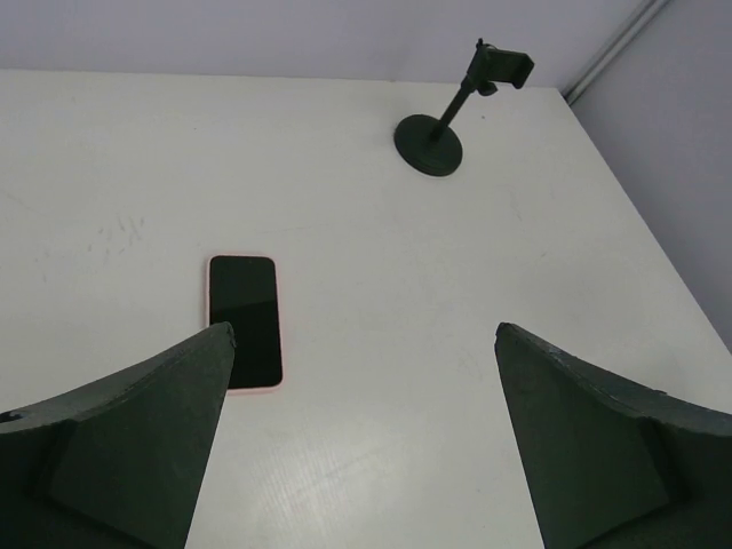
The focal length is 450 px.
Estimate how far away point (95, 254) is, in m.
0.44
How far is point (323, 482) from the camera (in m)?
0.42
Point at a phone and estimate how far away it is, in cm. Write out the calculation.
Location: (243, 283)
Opposite edges: (239, 256), (249, 391)
Apparent size = sqrt((249 - 239)^2 + (391 - 256)^2) = 135 px
Physical size: about 14.5 cm
Depth = focal length * physical size / apparent size = 450 * 14.5 / 135 = 48.3 cm
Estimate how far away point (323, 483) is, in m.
0.42
